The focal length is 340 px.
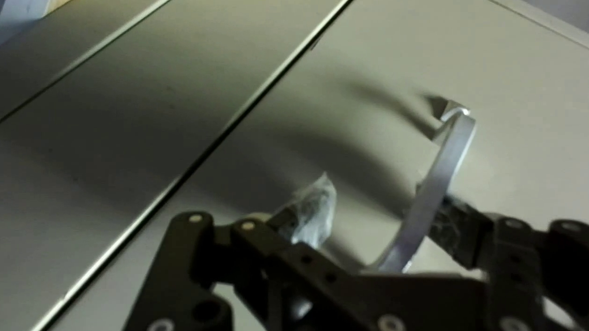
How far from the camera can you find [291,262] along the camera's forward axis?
0.292ft

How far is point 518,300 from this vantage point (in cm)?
7.5

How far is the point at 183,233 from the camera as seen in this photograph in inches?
4.30

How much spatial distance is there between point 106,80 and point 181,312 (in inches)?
7.32

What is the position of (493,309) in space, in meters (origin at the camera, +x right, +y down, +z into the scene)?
(0.042, 0.031, 0.073)

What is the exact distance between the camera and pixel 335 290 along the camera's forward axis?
7.9cm

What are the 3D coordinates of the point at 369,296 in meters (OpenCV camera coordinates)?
(0.017, 0.030, 0.077)

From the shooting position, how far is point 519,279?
0.274 feet

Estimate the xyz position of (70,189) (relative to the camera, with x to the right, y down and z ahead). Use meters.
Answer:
(-0.119, 0.013, 0.184)

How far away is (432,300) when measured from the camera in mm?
86

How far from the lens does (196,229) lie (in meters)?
0.111

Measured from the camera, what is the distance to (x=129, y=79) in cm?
21.8

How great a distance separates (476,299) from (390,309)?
0.094ft

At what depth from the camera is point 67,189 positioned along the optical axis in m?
0.184
